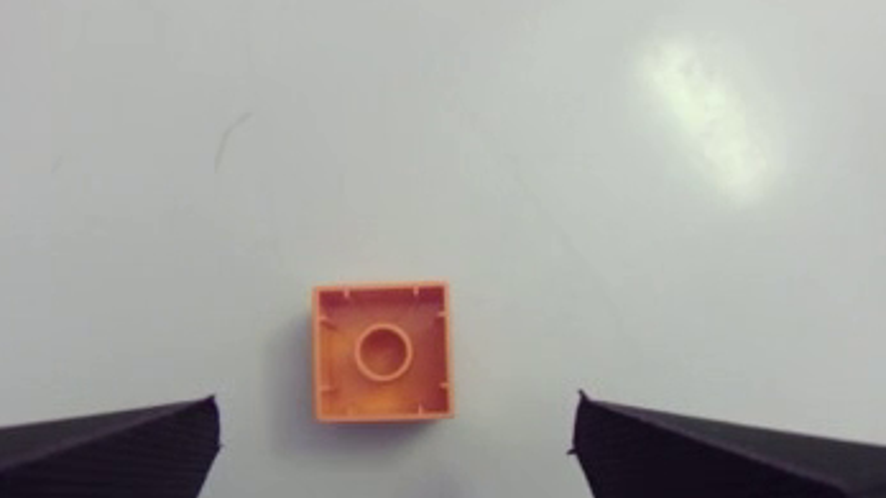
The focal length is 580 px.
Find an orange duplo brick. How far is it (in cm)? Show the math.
Position in the image: (379, 348)
Endpoints: (378, 283), (383, 421)
Apparent span = √((383 - 378)² + (421 - 283)²) = 138 px
True span ≈ 3.2 cm
Distance from the camera = focal length × true span / apparent span = 580 × 3.2 / 138 = 13.4 cm
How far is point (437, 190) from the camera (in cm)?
15.8
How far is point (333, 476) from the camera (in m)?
0.15
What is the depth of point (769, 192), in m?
0.15
